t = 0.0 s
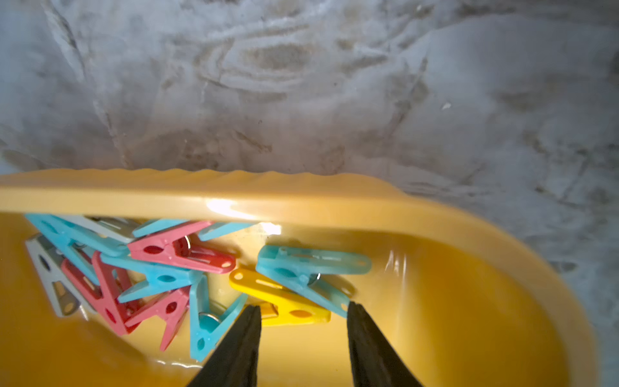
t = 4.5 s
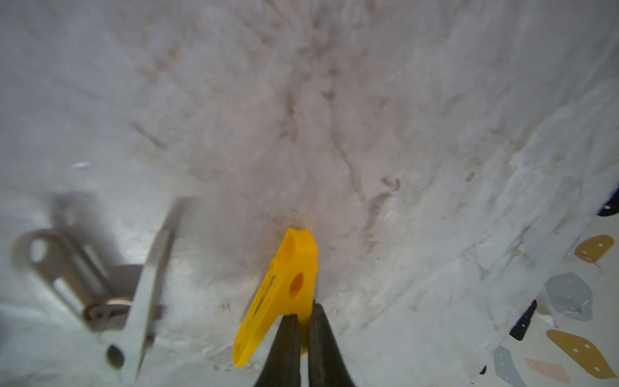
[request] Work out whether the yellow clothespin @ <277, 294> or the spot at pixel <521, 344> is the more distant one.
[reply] The spot at pixel <521, 344>.
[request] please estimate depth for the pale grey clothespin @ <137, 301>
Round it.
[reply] 6 cm.
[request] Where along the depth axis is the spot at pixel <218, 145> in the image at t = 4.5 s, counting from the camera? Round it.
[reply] 6 cm.
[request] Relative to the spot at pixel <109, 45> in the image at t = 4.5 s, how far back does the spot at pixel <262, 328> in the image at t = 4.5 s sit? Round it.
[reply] 3 cm.
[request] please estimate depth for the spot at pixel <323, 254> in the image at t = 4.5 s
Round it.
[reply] 9 cm.
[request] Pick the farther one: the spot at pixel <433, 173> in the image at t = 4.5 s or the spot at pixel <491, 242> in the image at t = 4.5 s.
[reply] The spot at pixel <491, 242> in the image at t = 4.5 s.
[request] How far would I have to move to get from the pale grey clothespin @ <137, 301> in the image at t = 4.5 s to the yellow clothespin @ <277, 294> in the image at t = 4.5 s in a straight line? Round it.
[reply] 4 cm.
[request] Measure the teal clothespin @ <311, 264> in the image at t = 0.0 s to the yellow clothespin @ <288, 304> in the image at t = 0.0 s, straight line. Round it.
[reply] 3 cm.
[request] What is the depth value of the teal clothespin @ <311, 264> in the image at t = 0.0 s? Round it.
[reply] 11 cm.
